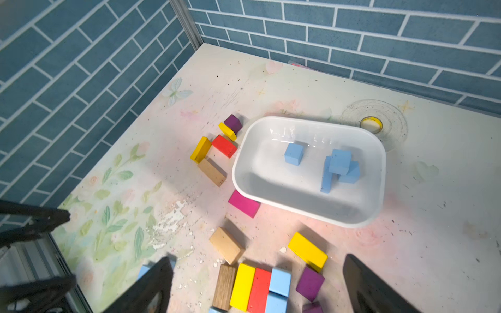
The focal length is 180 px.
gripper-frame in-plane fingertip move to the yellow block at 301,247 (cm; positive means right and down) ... [7.8, 15.6]
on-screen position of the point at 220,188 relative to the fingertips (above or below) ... above
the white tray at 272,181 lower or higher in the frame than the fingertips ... higher
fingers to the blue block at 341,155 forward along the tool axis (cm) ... 21.1
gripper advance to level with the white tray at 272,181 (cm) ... 25.3
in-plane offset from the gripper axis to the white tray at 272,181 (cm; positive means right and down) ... [3.8, 11.2]
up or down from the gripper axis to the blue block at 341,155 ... down
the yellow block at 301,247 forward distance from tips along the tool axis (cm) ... 13.8
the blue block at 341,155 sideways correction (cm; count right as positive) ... 14.8
